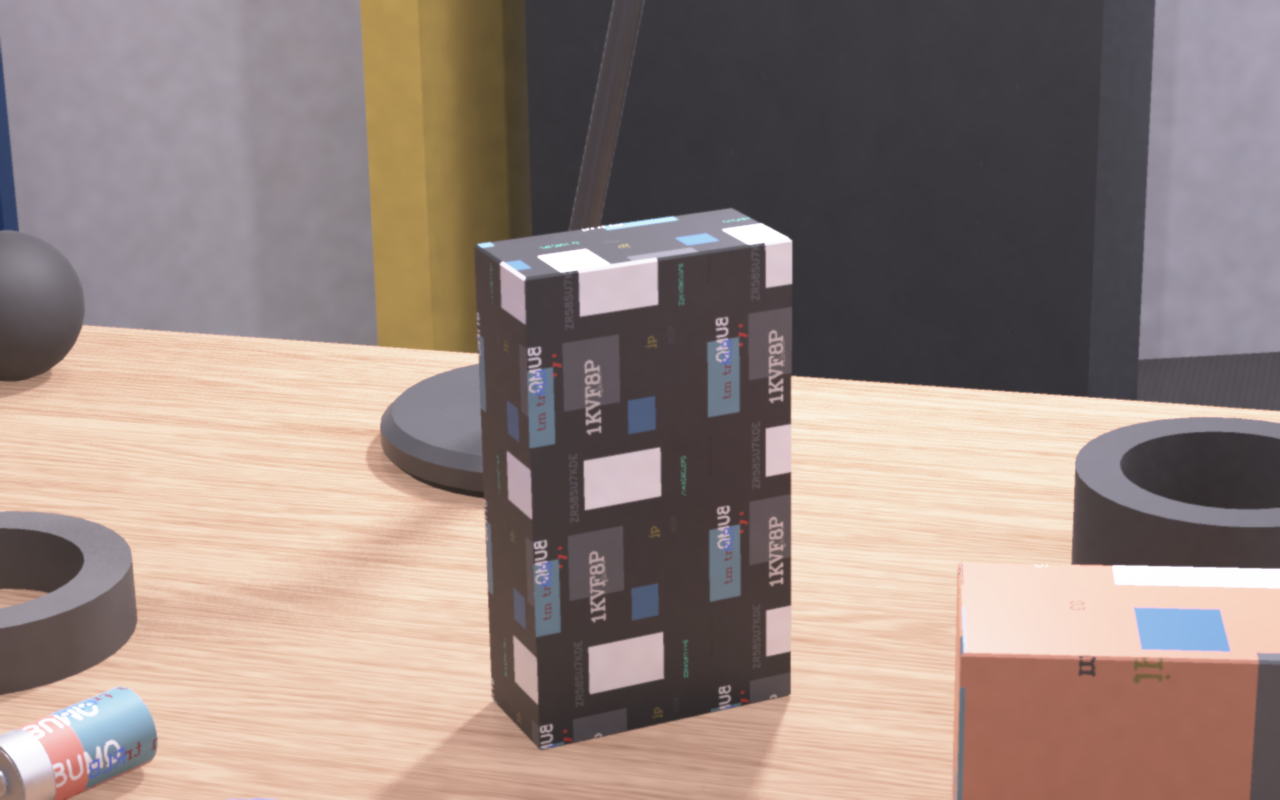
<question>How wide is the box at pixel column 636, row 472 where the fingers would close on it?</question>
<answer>I'd put it at 9.8 cm.</answer>
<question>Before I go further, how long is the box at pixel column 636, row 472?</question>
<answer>16.1 cm end to end.</answer>
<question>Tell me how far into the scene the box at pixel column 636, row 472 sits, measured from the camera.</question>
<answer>That's 84.2 cm.</answer>
